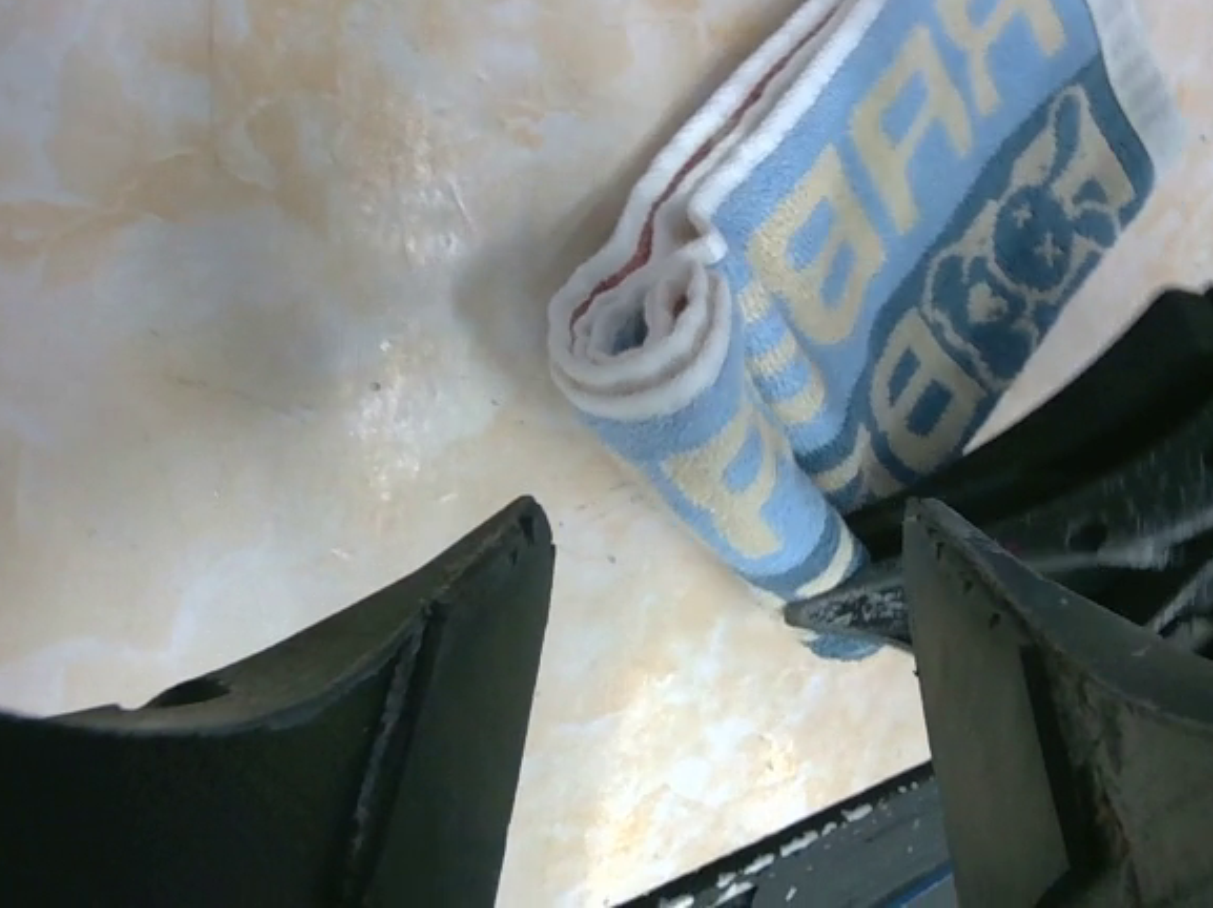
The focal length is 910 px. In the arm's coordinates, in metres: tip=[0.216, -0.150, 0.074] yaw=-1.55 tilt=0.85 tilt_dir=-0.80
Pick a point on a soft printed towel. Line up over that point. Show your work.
Soft printed towel: at (879, 209)
Going straight down, the gripper lands at: (600, 454)
Error right in the image ≈ 0.091 m
Error up in the image ≈ 0.039 m
Image right, in the arm's axes = (cos(yaw), sin(yaw)) = (cos(-1.55), sin(-1.55)) = (0.021, -1.000)
Image up, in the arm's axes = (-sin(yaw), cos(yaw)) = (1.000, 0.021)
Move = error right × image right + error up × image up = 0.091 × (0.021, -1.000) + 0.039 × (1.000, 0.021) = (0.041, -0.090) m
Goal = tip + move = (0.216, -0.150) + (0.041, -0.090) = (0.257, -0.240) m
Length of the move = √(0.041² + (-0.090)²) = 0.099 m
Lined up already (within 0.02 m)? 0.099 ≥ 0.02, so no
